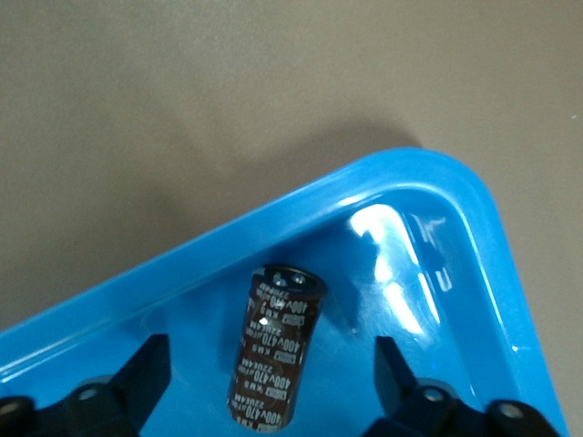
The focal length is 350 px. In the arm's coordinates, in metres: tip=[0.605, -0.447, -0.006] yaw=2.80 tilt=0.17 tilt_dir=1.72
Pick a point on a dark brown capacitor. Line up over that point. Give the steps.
Dark brown capacitor: at (272, 350)
Where the gripper would land: (272, 355)
Gap right in the image ≈ 0.001 m
Gap up in the image ≈ 0.022 m
Image right, in the arm's axes = (cos(yaw), sin(yaw)) = (cos(2.80), sin(2.80)) = (-0.942, 0.335)
Image up, in the arm's axes = (-sin(yaw), cos(yaw)) = (-0.335, -0.942)
Move = gap right × image right + gap up × image up = 0.001 × (-0.942, 0.335) + 0.022 × (-0.335, -0.942) = (-0.008, -0.020) m
New position = tip + move = (0.605, -0.447) + (-0.008, -0.020) = (0.597, -0.467) m
Distance to move = √((-0.008)² + (-0.020)²) = 0.022 m
Lined up before the move (within 0.02 m)? 0.022 ≥ 0.02, so no
